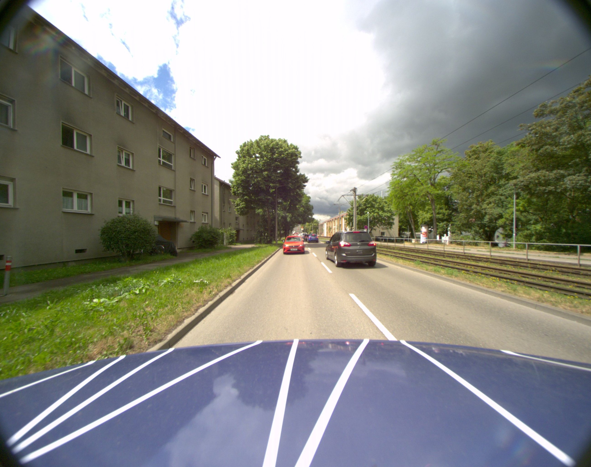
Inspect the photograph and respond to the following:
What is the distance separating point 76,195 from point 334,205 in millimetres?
25420

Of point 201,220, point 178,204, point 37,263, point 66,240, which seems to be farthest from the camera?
point 201,220

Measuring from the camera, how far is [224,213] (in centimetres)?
3165

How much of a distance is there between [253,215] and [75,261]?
37.2m

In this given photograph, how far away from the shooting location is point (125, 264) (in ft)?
32.2

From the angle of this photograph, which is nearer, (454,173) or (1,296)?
(1,296)

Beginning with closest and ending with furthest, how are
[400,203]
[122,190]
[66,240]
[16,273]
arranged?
[16,273] → [66,240] → [122,190] → [400,203]

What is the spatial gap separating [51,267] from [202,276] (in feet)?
22.1

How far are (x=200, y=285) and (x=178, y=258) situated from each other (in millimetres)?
8218

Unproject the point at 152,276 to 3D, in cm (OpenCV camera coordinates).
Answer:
(-477, 136, 688)

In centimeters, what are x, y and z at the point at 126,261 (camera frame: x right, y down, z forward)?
(-828, 125, 1009)

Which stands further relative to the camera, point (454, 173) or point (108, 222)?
point (454, 173)

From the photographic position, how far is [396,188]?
31673 mm

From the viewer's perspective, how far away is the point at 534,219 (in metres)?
19.1

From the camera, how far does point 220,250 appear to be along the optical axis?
59.7 ft

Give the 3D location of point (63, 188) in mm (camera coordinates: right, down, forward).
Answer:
(-9829, -1998, 8753)

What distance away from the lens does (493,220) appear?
83.5 ft

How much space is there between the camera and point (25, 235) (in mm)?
7615

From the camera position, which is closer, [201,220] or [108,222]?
[108,222]

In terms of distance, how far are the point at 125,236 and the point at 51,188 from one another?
10.3 ft

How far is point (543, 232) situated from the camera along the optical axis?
18662mm

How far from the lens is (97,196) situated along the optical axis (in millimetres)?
10109

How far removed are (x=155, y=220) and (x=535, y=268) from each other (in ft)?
69.5
